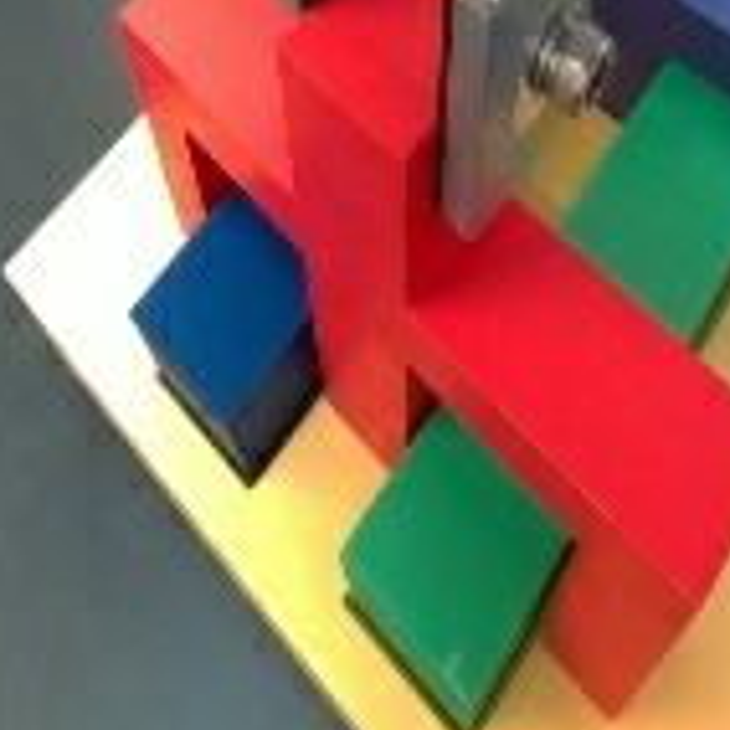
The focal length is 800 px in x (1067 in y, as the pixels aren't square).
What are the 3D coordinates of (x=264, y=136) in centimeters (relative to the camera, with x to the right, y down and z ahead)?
(-2.2, -3.8, 17.3)

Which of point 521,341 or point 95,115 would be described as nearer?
point 521,341

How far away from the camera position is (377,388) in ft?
0.62

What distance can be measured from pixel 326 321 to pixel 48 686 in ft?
0.45

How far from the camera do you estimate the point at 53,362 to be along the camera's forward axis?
0.29 m

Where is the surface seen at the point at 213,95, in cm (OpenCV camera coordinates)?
(-3.3, -4.5, 17.4)

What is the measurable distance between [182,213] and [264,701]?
113 mm

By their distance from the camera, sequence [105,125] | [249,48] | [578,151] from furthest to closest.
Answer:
[105,125] > [578,151] > [249,48]

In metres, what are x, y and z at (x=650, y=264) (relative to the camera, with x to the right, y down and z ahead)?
(0.069, -0.018, 0.194)

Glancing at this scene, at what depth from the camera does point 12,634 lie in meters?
0.26

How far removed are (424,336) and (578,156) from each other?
103mm

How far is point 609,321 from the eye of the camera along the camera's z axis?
15.4 cm

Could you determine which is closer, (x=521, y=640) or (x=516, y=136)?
(x=516, y=136)

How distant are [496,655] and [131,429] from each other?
0.11m

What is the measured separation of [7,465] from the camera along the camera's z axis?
0.28 m

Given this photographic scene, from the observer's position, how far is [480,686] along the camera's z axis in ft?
0.54

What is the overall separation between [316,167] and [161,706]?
15.0cm

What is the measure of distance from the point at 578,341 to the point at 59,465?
0.20m

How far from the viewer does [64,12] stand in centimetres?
35.1

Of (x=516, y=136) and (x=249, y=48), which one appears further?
(x=249, y=48)

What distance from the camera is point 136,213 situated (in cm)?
24.6

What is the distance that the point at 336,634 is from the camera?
0.20 m

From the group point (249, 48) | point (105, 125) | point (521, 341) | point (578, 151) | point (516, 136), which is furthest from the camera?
point (105, 125)
